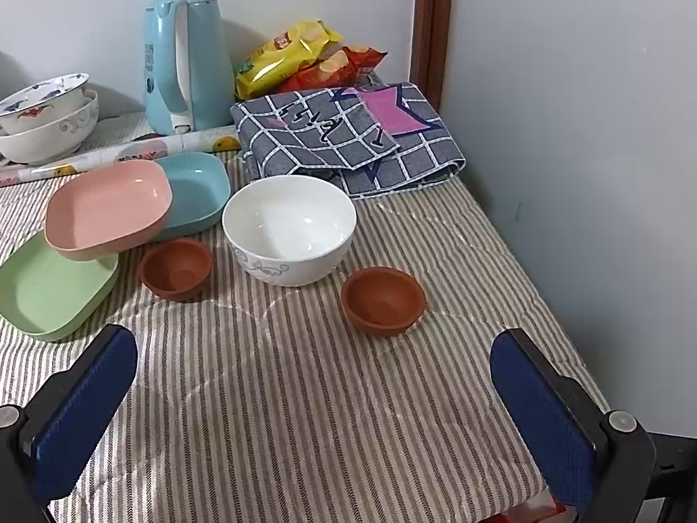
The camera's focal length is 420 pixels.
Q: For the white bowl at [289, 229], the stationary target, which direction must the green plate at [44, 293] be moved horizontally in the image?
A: right
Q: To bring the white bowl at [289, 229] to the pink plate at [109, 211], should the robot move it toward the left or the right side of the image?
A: left
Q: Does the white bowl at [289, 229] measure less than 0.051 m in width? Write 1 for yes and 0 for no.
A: 0
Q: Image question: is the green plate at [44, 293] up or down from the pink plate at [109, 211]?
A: down
